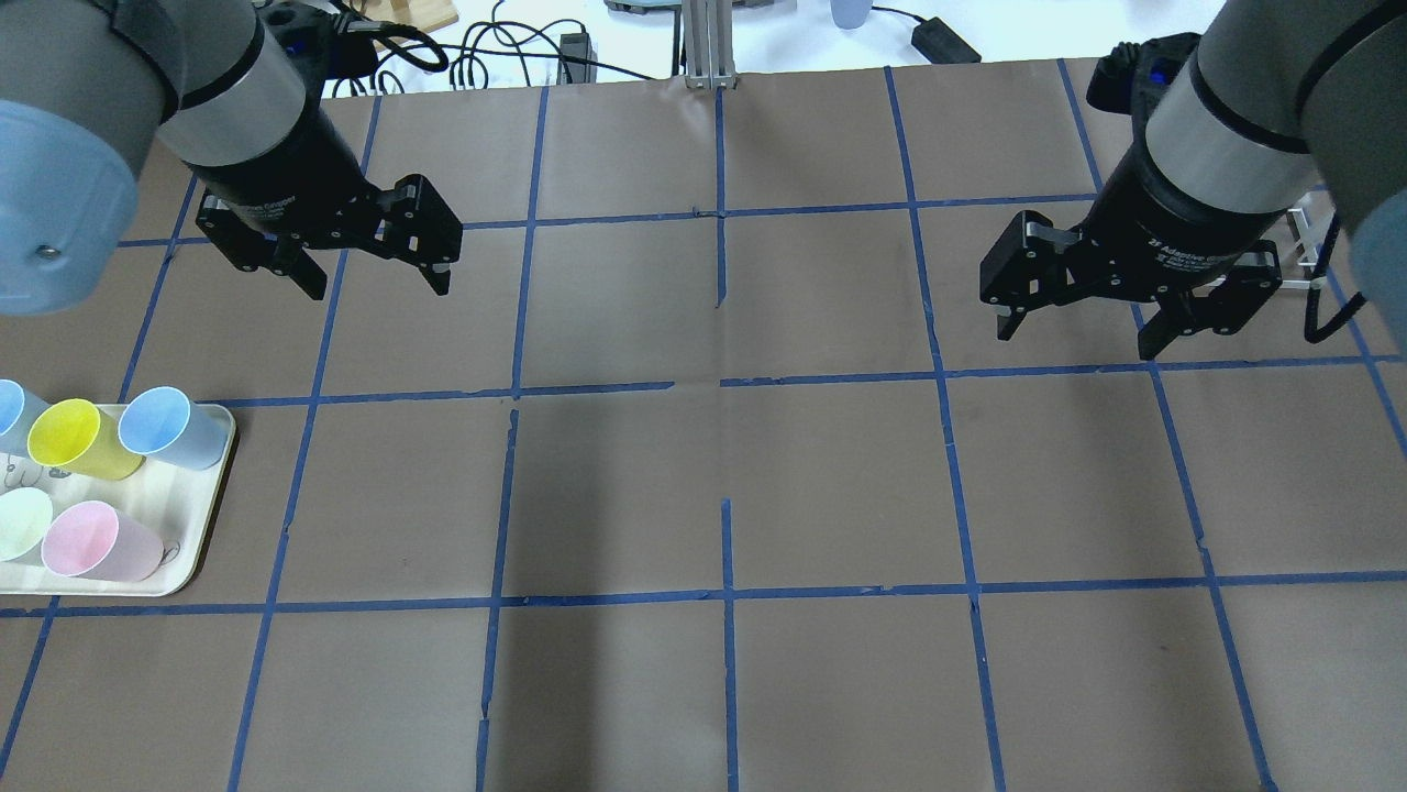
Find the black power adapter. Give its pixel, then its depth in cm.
(577, 62), 118.6 cm
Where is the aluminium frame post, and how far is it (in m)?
(708, 24), 0.970 m
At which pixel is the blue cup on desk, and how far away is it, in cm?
(846, 13), 118.8 cm
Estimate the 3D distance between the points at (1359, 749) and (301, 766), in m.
0.985
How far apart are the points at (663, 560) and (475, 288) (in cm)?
41.8
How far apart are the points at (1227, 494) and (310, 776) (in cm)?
96.0
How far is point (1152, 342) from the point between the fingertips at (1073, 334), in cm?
4.6
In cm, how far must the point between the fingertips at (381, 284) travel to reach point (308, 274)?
4.8
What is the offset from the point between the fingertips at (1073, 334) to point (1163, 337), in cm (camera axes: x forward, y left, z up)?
-3.4, -4.0, -0.4
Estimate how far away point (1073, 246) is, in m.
0.425
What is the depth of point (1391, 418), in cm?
82.8
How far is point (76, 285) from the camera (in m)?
0.269
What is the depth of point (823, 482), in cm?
82.8
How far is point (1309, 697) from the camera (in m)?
0.719
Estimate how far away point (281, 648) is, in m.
0.787
